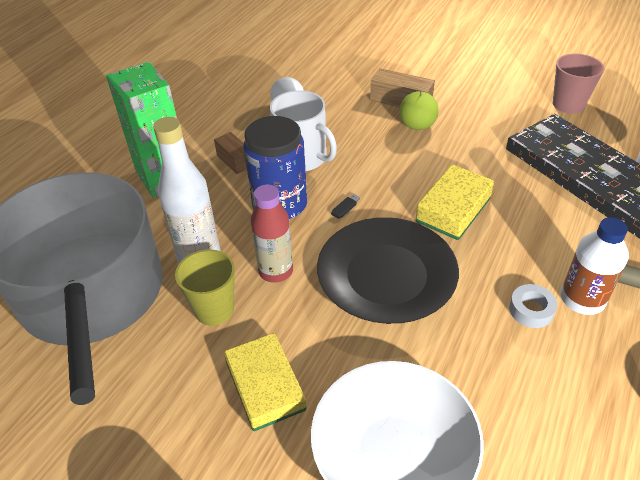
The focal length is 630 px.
depth from camera for the USB stick @ (345, 206) Answer: I'd say 0.934 metres.
In terms of distance to the camera, which is greater: the plate @ (387, 270) or the block @ (397, 86)? Answer: It would be the block.
How far is the spot at (403, 145) from where the picture was taken? Answer: Roughly 1.044 metres from the viewpoint.
Give the 3D distance separating the block @ (397, 86) and the USB stick @ (345, 206). Answer: Estimated: 0.284 metres.
